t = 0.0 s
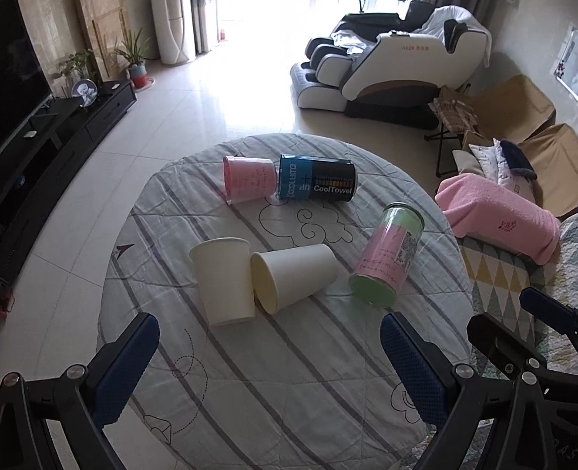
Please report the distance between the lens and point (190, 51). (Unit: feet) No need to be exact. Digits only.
7
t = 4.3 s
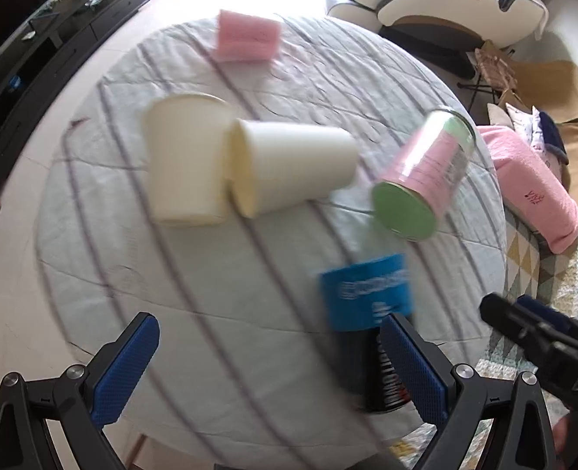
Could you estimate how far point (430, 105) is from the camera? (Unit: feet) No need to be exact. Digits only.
1
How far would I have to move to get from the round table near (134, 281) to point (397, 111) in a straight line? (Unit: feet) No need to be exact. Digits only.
1
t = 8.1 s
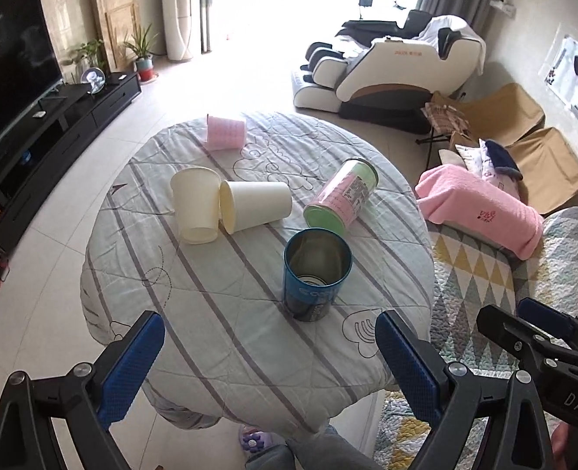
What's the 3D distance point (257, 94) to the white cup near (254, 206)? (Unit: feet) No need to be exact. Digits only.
6
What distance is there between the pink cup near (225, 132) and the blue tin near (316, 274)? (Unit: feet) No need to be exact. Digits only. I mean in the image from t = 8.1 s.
1
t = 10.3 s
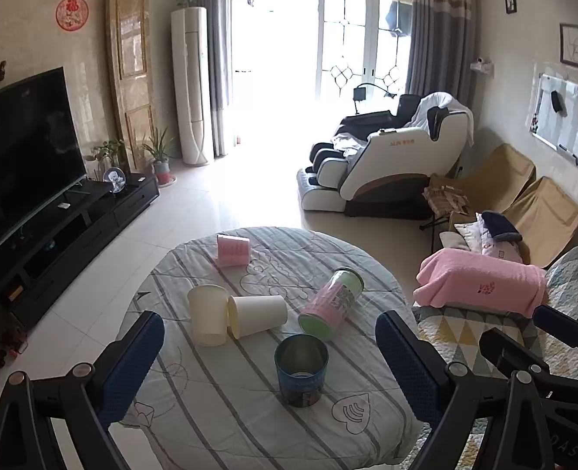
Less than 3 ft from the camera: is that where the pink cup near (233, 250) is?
Yes.
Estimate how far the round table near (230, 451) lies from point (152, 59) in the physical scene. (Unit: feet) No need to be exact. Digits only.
9
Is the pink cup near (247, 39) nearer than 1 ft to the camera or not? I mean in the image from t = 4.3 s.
Yes.
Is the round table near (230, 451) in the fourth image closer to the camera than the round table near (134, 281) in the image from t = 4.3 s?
No.
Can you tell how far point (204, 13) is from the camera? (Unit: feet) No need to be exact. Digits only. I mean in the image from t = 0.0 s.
6
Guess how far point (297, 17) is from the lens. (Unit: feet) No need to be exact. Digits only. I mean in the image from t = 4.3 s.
1
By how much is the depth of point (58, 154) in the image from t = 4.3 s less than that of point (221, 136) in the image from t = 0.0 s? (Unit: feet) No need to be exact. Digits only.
4
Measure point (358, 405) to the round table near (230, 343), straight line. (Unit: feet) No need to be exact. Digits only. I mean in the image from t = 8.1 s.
3
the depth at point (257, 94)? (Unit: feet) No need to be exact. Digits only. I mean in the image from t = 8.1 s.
6
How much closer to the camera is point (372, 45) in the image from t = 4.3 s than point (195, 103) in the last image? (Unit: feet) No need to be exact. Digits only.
7
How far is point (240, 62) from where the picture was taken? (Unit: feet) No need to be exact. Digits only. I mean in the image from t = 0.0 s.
7
